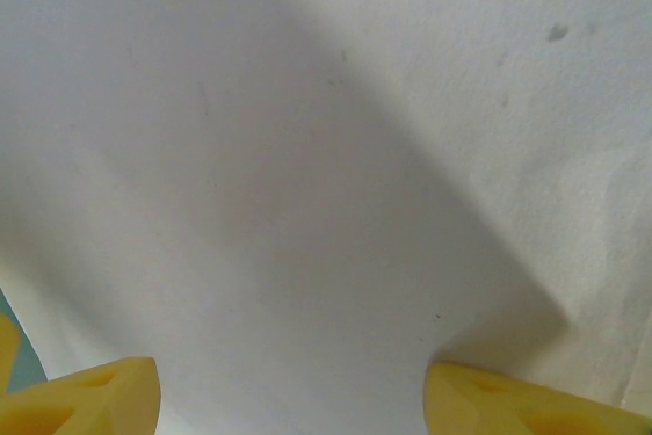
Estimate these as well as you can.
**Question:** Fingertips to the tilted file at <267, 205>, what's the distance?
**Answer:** 3.6 centimetres

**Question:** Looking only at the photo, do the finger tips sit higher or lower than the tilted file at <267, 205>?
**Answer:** lower

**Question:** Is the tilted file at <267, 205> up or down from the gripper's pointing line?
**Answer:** up

